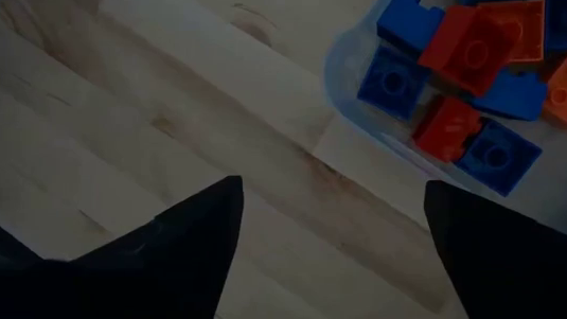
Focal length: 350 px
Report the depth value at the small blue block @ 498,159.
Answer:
In camera coordinates, the small blue block @ 498,159 has a depth of 188 mm.
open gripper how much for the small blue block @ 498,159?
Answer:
The small blue block @ 498,159 measures 34 mm across.
